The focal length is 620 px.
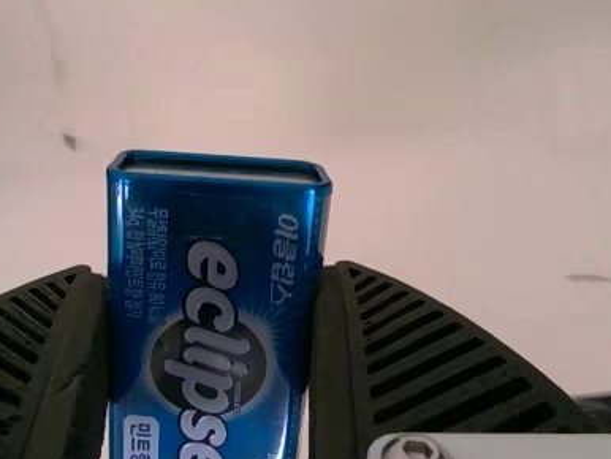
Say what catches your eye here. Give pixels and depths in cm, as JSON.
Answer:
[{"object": "blue box", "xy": [209, 214], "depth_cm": 10.8}]

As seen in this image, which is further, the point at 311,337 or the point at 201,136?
the point at 201,136

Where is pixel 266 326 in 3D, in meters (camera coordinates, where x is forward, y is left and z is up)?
(0.115, 0.007, -0.018)

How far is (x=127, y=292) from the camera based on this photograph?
0.363ft

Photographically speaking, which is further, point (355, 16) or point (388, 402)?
point (355, 16)

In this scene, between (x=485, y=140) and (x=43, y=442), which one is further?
(x=485, y=140)

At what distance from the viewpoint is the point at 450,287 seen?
29.5 centimetres

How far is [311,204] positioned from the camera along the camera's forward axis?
0.110 metres

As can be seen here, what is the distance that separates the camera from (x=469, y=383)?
9.0 centimetres

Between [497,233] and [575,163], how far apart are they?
0.051m

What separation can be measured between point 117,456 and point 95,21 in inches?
8.74

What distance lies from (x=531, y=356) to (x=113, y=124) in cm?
22.3

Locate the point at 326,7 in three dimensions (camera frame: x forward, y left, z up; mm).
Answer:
(293, -10, 105)

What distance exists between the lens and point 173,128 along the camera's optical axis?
0.281 m

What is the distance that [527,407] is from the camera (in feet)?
0.276

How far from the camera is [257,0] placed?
28.9 centimetres

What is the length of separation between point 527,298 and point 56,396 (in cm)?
25.7

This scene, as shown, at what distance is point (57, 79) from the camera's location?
0.904 feet
